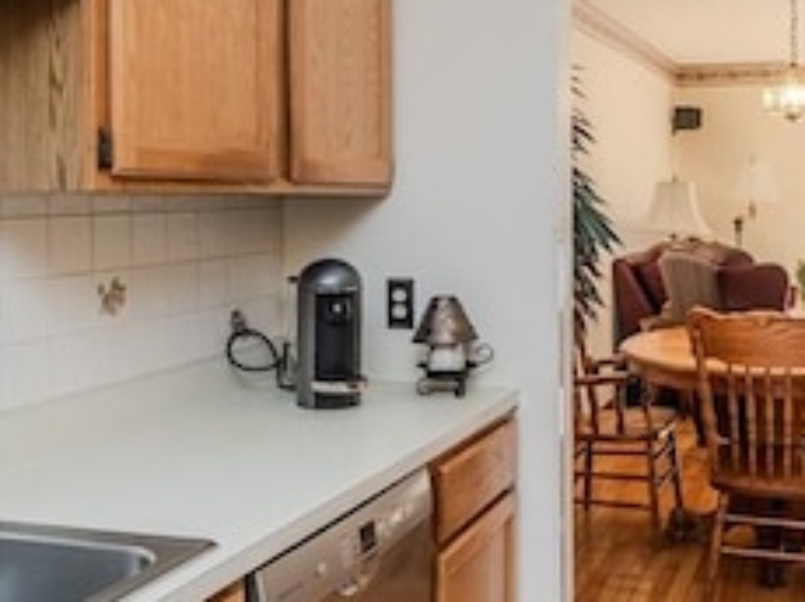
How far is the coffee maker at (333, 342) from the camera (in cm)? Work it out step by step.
Endpoints: (328, 257), (328, 409)
True span: about 32.6 cm
Apparent span = 409 - 257 = 152 px
Focal length: about 1090 px
Distance = focal length * true span / apparent span = 1090 * 32.6 / 152 = 233.8 cm
